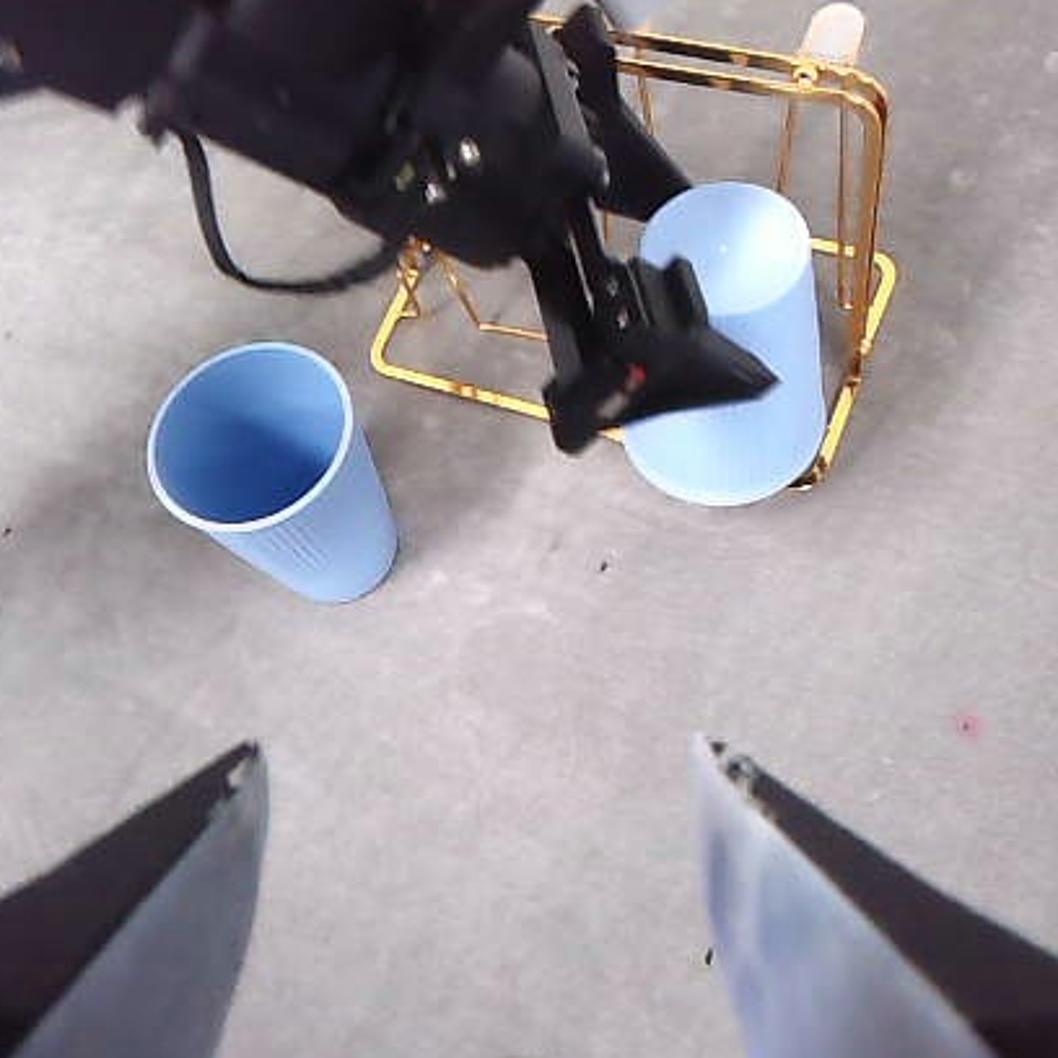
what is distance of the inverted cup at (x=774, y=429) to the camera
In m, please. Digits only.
0.429
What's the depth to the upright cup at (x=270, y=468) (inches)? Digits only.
20.4
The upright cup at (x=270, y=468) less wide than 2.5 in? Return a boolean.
false
